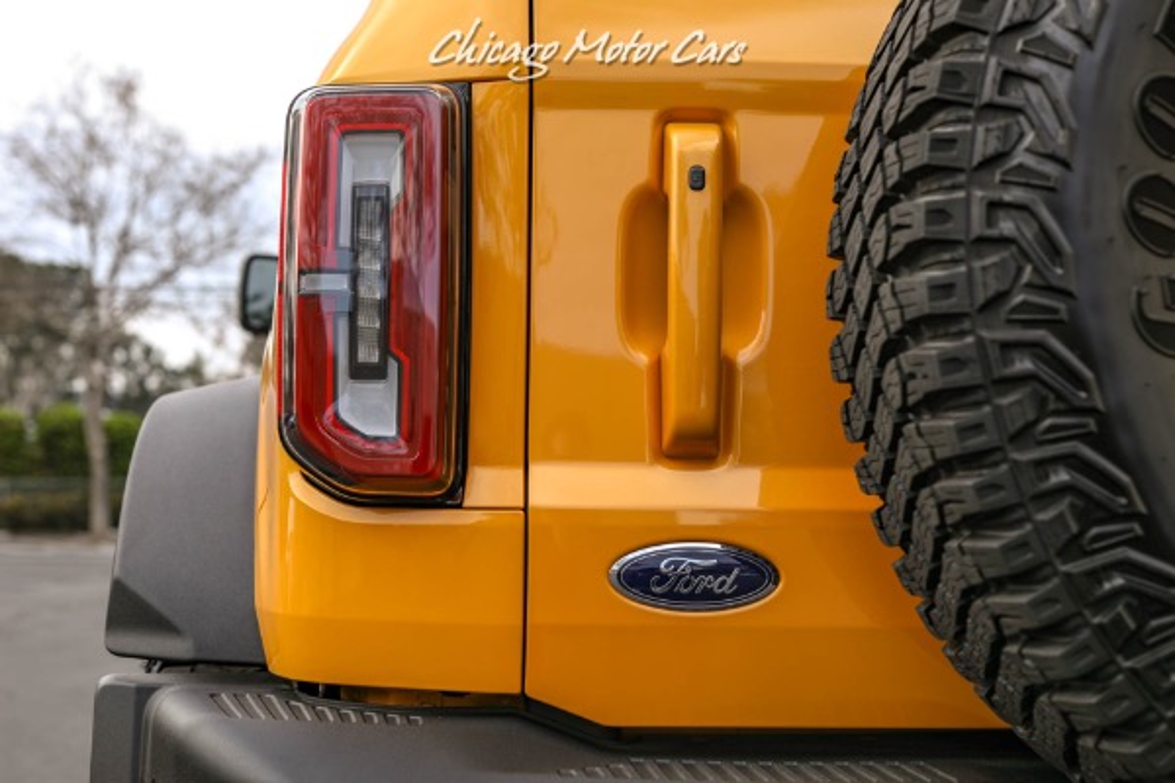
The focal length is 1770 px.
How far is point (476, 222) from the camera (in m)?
1.286
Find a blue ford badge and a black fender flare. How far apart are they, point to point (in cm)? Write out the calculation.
Blue ford badge: pixel (694, 576), depth ≈ 125.9 cm
Black fender flare: pixel (188, 533), depth ≈ 144.3 cm
Difference across the image ≈ 40.1 cm
Depth difference = 144.3 - 125.9 = 18.4 cm
Distance = √(difference across the image² + depth difference²) = √(40.1² + 18.4²) = 44.1 cm
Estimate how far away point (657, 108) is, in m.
1.283
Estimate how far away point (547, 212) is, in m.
1.290
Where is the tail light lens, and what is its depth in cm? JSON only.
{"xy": [373, 290], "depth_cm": 126.6}
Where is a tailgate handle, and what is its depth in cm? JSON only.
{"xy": [692, 292], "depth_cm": 125.9}
